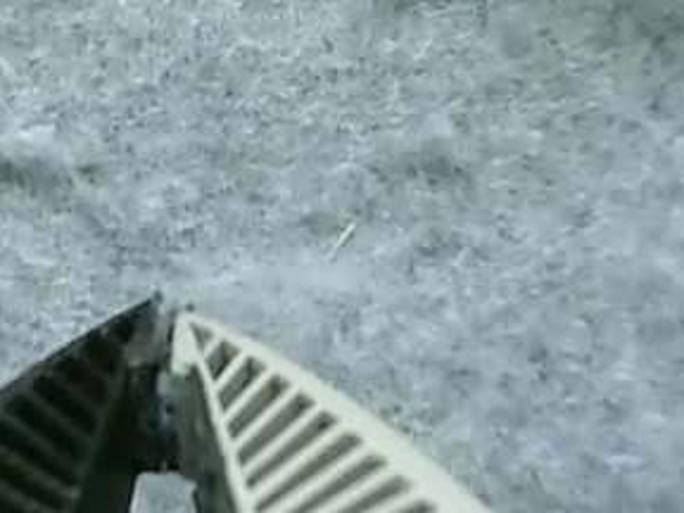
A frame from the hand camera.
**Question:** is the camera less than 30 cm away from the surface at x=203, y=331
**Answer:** yes

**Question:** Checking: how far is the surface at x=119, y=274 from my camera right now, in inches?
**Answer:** roughly 6.1 in

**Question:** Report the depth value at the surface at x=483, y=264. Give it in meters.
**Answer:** roughly 0.147 m

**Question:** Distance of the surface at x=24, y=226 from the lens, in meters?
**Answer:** roughly 0.158 m

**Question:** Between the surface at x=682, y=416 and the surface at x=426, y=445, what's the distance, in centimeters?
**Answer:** roughly 3.2 cm

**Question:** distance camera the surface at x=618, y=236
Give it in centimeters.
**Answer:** roughly 14.4 cm

